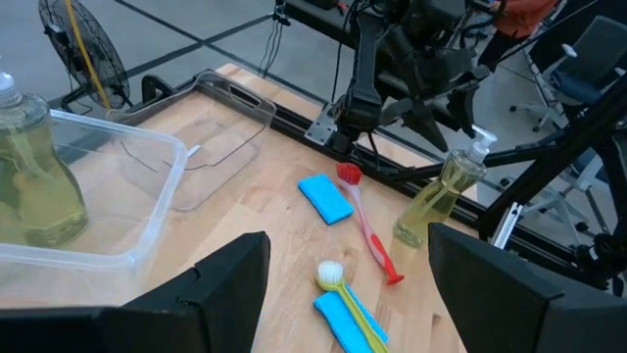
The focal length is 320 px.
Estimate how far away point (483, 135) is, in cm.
47.0
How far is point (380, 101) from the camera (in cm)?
63.7
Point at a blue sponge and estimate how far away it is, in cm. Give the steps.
Position in the image: (316, 186)
Edge pixels: (309, 177), (342, 219)
Size in the image = sqrt((342 - 309)^2 + (219 - 177)^2) = 53 px
True size: about 10.7 cm
Distance = focal length * true size / size in the image = 320 * 10.7 / 53 = 64.6 cm
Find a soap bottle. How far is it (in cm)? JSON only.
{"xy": [464, 170], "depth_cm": 48.7}
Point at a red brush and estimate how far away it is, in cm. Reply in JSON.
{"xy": [349, 172], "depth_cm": 64.6}
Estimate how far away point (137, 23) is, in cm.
260.6
